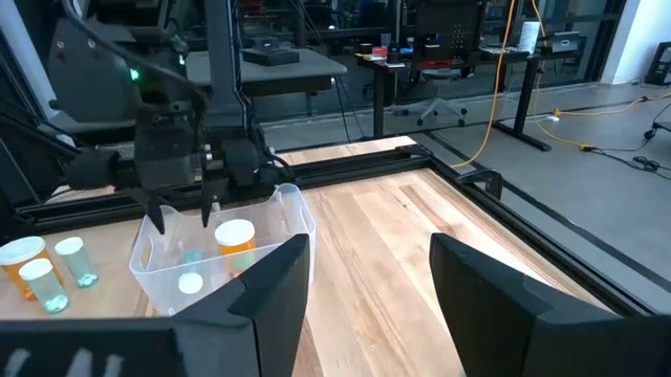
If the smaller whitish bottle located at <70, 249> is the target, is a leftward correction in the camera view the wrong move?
no
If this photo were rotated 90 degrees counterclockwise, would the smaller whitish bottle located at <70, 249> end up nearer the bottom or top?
bottom
